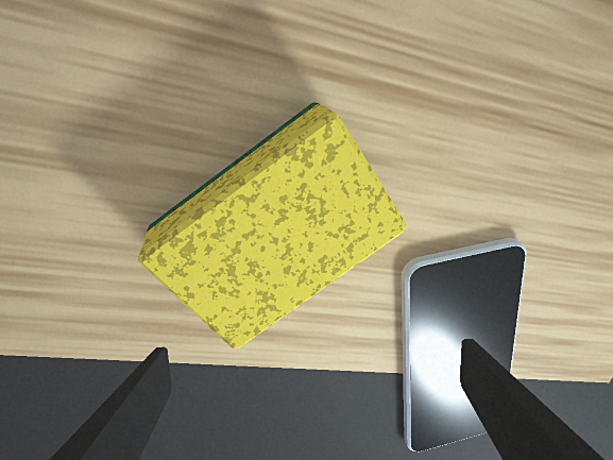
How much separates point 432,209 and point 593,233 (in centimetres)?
11.0

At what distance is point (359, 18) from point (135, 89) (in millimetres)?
97

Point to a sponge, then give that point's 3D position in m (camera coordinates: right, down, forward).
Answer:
[272, 227], at (-0.014, -0.001, 0.170)

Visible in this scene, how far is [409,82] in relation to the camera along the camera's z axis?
19.2cm

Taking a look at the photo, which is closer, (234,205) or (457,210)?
(234,205)

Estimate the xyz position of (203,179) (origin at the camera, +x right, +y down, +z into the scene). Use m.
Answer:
(-0.046, -0.023, 0.190)

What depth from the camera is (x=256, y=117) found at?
0.604 feet

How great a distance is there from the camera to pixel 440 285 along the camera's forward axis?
232mm

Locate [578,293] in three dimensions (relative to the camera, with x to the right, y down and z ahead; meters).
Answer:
(0.175, 0.041, 0.270)

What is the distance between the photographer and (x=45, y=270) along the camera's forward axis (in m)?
0.192

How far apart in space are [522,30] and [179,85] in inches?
6.11

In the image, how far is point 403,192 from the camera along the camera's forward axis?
0.702 ft

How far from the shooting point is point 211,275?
0.568 feet

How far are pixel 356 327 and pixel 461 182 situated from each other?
99mm

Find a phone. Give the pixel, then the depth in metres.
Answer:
(438, 327), 0.245 metres

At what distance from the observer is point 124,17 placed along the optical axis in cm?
15.9

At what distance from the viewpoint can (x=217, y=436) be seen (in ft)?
0.836

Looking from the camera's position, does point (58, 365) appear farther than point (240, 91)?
Yes
